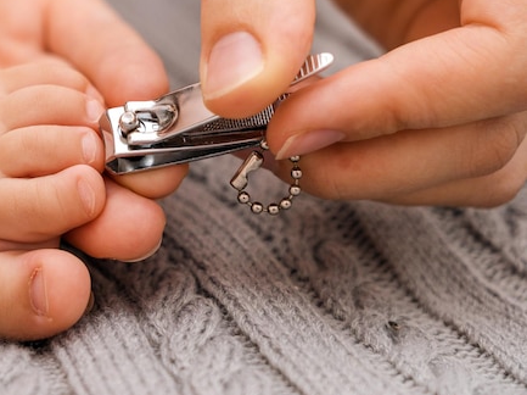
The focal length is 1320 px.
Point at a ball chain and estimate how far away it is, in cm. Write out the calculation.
Position in the image: (273, 205)
Edges: (231, 181), (301, 192)
Span in the image = sqrt((301 - 231)^2 + (192 - 181)^2) = 71 px
True span ≈ 1.6 cm
Depth = focal length * true span / span in the image = 1320 * 1.6 / 71 = 29.7 cm
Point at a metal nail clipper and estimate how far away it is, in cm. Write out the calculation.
Position in the image: (185, 126)
Edges: (107, 148), (331, 62)
Span in the image = sqrt((331 - 107)^2 + (148 - 62)^2) = 240 px
True span ≈ 5.3 cm
Depth = focal length * true span / span in the image = 1320 * 5.3 / 240 = 29.1 cm
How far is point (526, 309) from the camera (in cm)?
30.8
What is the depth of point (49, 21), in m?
0.364
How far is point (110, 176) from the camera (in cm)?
29.8
